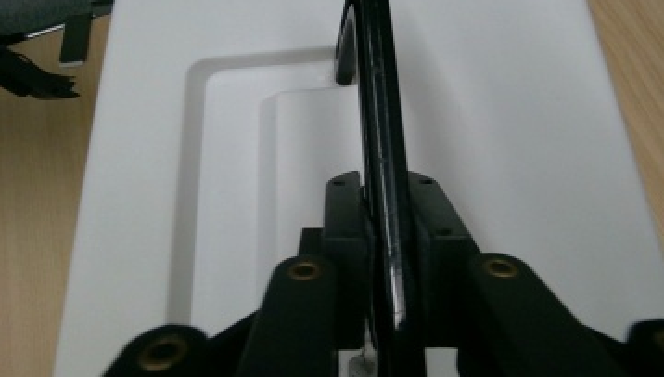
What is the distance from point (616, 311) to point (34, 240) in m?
0.340

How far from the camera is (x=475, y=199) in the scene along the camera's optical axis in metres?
0.145

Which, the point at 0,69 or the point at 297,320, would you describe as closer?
the point at 297,320

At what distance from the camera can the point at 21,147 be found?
0.313 meters

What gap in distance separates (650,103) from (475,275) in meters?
0.289

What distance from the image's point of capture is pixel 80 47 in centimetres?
33.1

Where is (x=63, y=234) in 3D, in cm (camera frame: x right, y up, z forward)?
(-18.7, -3.2, 28.8)

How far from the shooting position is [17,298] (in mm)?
278

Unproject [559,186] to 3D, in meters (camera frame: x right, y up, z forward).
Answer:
(0.082, 0.001, 0.142)

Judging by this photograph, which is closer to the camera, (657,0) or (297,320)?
(297,320)

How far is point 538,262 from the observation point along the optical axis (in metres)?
0.135

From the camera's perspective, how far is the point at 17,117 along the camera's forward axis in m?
0.320

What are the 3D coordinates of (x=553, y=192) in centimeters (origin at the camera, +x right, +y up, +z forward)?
(8.0, -0.1, 14.1)

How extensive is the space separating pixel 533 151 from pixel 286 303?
121mm

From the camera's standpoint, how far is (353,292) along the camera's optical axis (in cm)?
7.6

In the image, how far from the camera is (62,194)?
298mm

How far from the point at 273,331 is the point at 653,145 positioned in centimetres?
30.4

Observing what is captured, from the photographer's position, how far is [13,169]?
12.12 inches

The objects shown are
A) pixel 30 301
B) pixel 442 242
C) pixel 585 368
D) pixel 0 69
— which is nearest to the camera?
pixel 585 368

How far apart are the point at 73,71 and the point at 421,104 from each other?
30.3 cm

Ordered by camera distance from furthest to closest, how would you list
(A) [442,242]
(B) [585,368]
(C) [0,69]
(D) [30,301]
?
(D) [30,301], (C) [0,69], (A) [442,242], (B) [585,368]

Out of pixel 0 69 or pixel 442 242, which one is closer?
pixel 442 242

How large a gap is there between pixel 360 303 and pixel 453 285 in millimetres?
17
